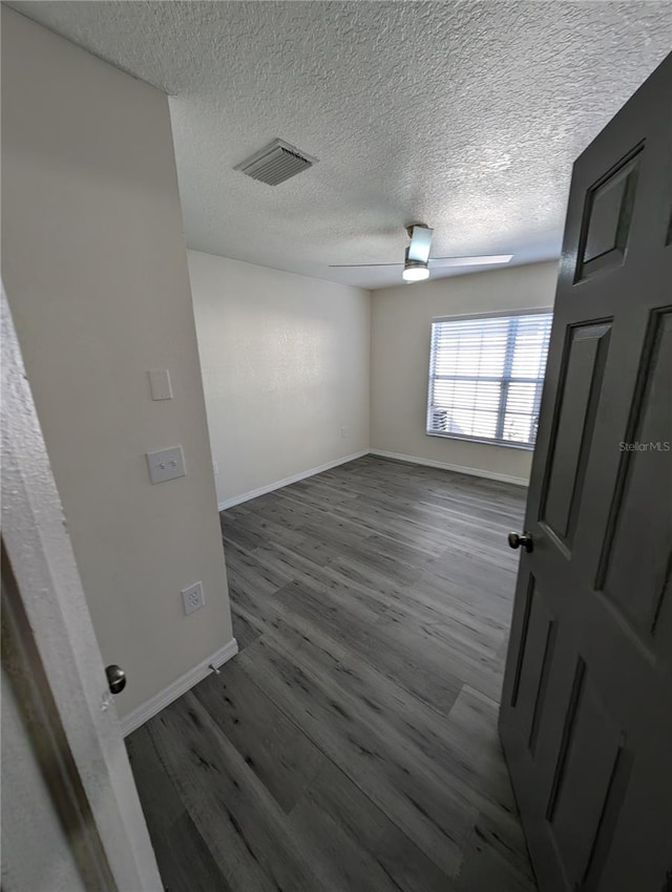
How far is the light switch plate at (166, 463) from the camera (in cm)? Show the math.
Endpoints: (147, 468), (185, 459)
Actual span ≈ 15.4 cm
Span in the image = sqrt((185 - 147)^2 + (468 - 459)^2) = 39 px
Focal length ≈ 330 px
Distance = focal length * actual span / span in the image = 330 * 15.4 / 39 = 130.3 cm
